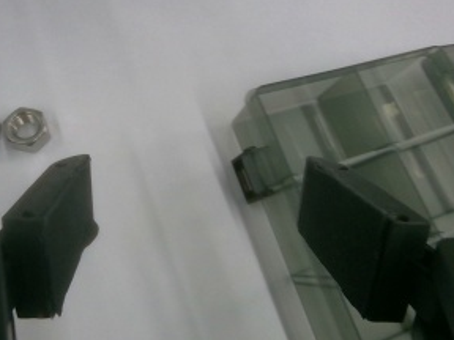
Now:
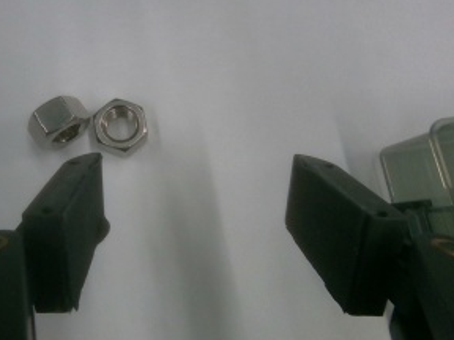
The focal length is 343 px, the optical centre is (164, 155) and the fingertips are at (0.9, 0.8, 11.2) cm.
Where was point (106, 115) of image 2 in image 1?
[14, 121]
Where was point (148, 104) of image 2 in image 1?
[48, 109]
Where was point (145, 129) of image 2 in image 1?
[46, 128]
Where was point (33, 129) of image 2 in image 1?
out of view
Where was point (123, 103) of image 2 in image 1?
[26, 110]
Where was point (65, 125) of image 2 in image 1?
out of view
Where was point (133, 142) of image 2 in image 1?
[36, 138]
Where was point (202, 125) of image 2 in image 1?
[93, 120]
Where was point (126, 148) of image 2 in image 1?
[31, 144]
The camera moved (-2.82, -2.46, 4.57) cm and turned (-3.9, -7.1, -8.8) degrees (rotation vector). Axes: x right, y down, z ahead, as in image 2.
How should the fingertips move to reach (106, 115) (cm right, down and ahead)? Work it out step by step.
In image 1: (14, 121)
Lens distortion: small
Without the rotation = (14, 121) rotated by (3.9, 7.1, 8.8) degrees = (69, 81)
Parallax in x = 69 − 106 = -37 px
Pixels from centre = 69 − 164 = -95 px
Depth = (focal length × move right − pixels from centre × move ahead) / parallax = (343 × (-2.82) − (-95) × 4.57) / (-37) = (-967.26 − (-434.15)) / (-37) = -533.11 / (-37) = 14.4 cm
Right of the camera = (x − centre x) × depth / focal length = (106 − 164) × 14.4 / 343 = -2.4 cm
Down from the camera = (y − centre y) × depth / focal length = (115 − 155) × 14.4 / 343 = -1.7 cm
Offset = (right, down, depth) − fingertips = (-2.4, -1.7, 14.4) − (0.9, 0.8, 11.2) = (-3.3, -2.5, 3.2) cm
Between the fingers? no
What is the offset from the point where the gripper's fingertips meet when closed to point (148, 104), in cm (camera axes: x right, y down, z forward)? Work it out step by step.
In image 1: (48, 109)
Lens distortion: small
Without the rotation = (48, 109) rotated by (3.9, 7.1, 8.8) degrees = (102, 73)
Parallax in x = 102 − 148 = -46 px
Pixels from centre = 102 − 164 = -62 px
Depth = (focal length × move right − pixels from centre × move ahead) / parallax = (343 × (-2.82) − (-62) × 4.57) / (-46) = (-967.26 − (-283.34)) / (-46) = -683.92 / (-46) = 14.9 cm
Right of the camera = (x − centre x) × depth / focal length = (148 − 164) × 14.9 / 343 = -0.7 cm
Down from the camera = (y − centre y) × depth / focal length = (104 − 155) × 14.9 / 343 = -2.2 cm
Offset = (right, down, depth) − fingertips = (-0.7, -2.2, 14.9) − (0.9, 0.8, 11.2) = (-1.6, -3.0, 3.7) cm
Between the fingers? no
